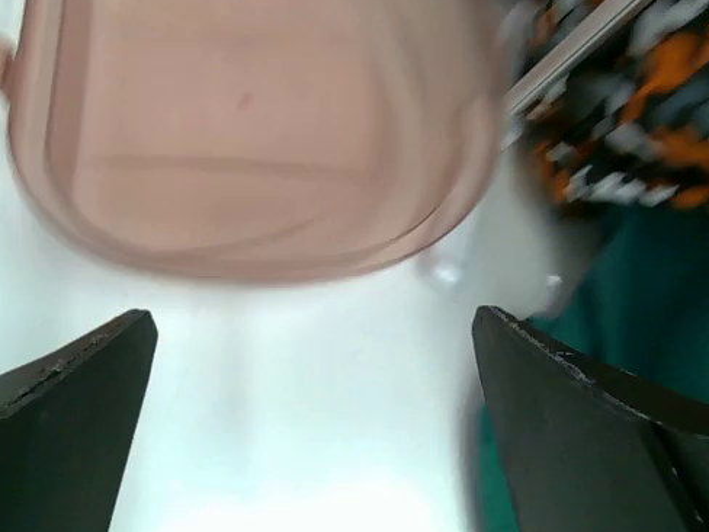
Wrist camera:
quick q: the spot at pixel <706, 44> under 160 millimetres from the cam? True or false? False
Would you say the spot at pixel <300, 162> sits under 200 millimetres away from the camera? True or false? False
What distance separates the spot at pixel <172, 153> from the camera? Approximately 447 millimetres
